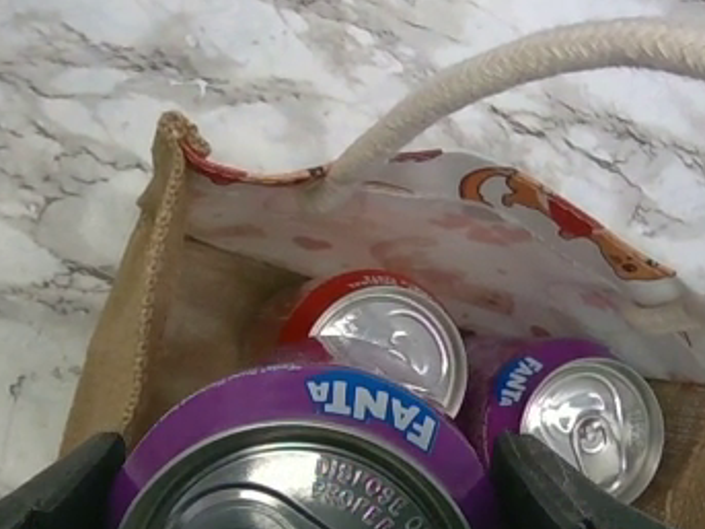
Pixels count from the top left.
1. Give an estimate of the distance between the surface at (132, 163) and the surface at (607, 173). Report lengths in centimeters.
~22.5cm.
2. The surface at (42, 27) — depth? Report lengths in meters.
~0.343m.
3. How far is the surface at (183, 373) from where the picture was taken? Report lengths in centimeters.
~34.3cm.
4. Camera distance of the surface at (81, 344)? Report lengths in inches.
~13.3in.
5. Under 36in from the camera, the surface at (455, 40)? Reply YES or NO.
YES.
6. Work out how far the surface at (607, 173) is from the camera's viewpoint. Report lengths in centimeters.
~40.3cm.
